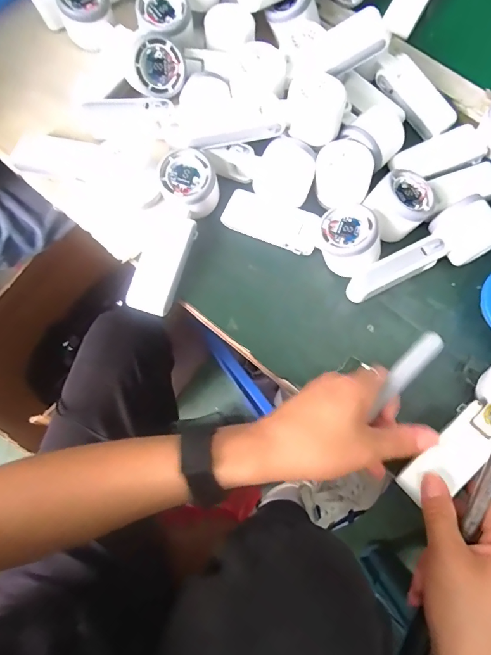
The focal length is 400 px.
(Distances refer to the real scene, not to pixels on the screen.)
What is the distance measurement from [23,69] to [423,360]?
610 mm

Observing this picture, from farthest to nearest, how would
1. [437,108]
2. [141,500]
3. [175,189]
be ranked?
[437,108] → [175,189] → [141,500]

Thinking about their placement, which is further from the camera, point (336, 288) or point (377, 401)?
point (336, 288)

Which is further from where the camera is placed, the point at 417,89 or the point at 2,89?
the point at 2,89

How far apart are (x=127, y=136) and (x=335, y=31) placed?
0.247 m

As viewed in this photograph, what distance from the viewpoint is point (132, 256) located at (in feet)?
1.430

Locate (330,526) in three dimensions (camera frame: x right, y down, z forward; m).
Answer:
(0.134, 0.309, 0.625)

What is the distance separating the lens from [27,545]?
0.295m

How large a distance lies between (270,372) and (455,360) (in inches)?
7.39

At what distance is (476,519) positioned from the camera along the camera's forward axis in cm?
29.5

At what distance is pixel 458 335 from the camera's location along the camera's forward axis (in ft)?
1.308

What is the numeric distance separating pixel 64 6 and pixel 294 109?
0.309 metres

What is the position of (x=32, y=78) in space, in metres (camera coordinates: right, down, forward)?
(-0.283, -0.333, 0.542)

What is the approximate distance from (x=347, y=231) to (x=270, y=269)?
92 mm

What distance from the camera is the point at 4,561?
11.59 inches

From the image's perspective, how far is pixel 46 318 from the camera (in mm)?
1068

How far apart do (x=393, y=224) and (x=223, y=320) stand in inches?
7.80

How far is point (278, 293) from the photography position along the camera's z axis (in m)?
0.419

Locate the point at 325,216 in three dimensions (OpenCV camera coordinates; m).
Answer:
(0.080, -0.110, 0.388)

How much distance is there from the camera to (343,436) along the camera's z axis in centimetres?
28.7

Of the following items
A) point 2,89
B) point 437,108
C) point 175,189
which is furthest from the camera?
point 2,89

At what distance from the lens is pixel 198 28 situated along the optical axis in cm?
46.5
